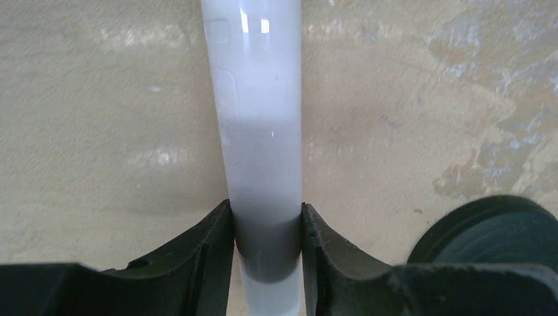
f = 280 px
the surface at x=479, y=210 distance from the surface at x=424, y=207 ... 3 cm.
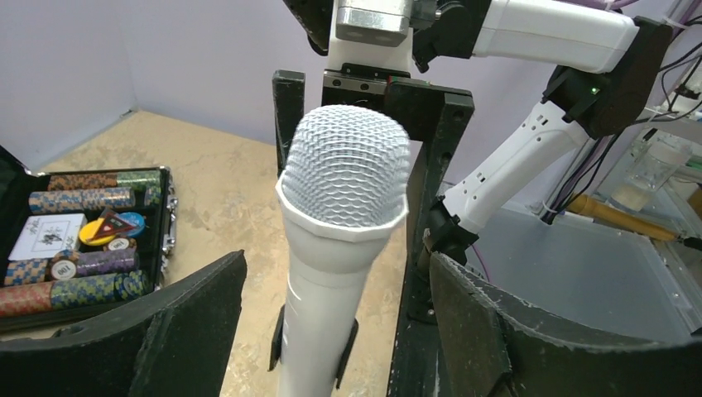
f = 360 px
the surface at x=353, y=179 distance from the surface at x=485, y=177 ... 39 cm.
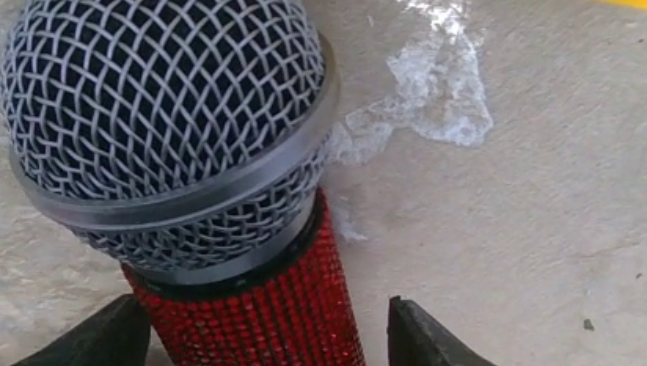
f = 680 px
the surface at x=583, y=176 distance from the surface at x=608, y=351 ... 7 cm.
